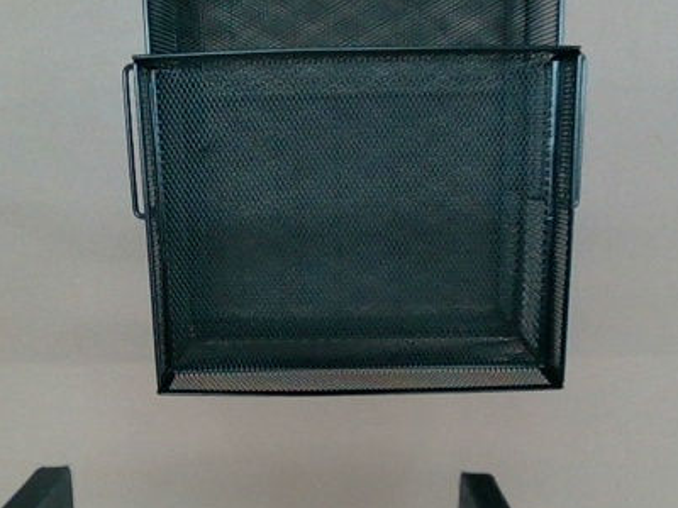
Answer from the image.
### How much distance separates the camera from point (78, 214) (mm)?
I'd estimate 526 mm.

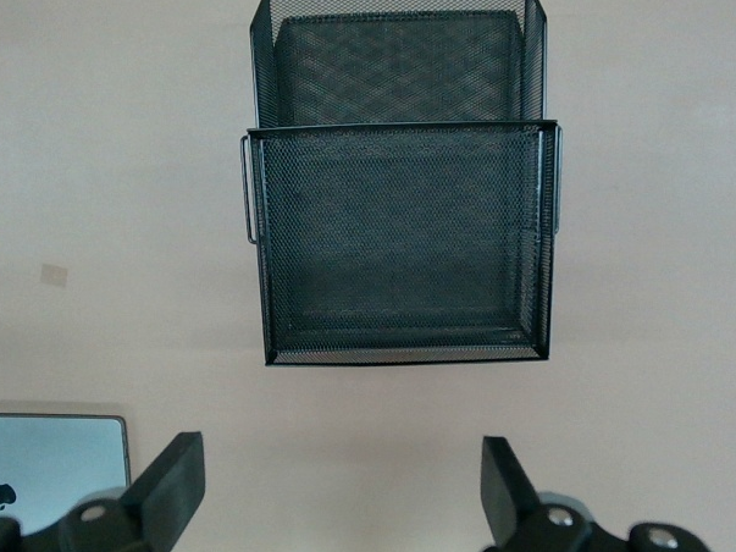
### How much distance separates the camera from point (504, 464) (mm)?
I'd estimate 127 mm.

